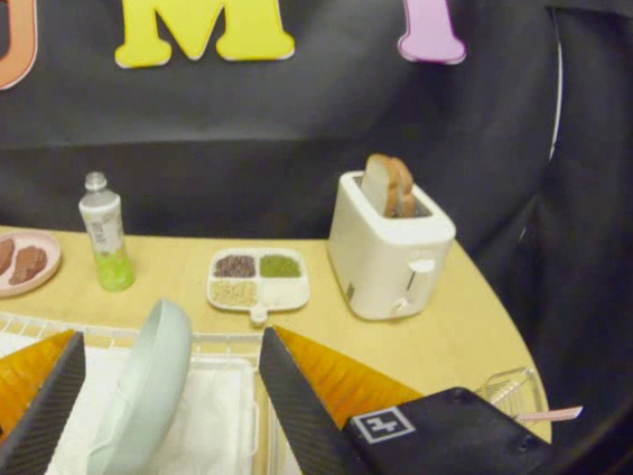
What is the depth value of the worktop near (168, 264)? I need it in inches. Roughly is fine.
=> 22in
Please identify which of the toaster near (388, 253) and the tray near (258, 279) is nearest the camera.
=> the toaster
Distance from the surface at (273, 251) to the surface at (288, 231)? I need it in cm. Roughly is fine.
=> 18cm
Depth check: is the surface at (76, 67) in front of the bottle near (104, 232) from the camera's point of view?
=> no
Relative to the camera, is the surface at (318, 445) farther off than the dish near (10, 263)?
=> no
